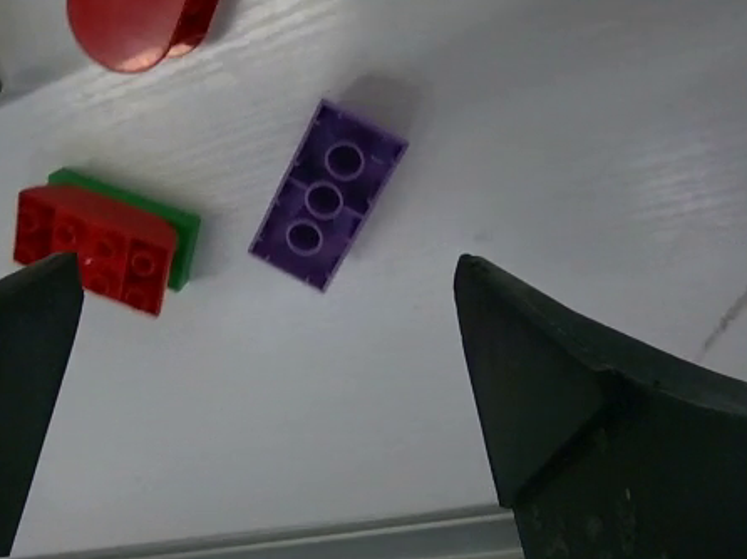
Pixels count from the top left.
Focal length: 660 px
Would someone who claims the green lego seen at [185, 221] lies left of the image centre be mistaken? no
If the purple brick seen at [345, 159] and the green lego seen at [185, 221] were packed into a tray keeping their left-to-right order from the photo, which end would the green lego seen at [185, 221] go in, left or right? left
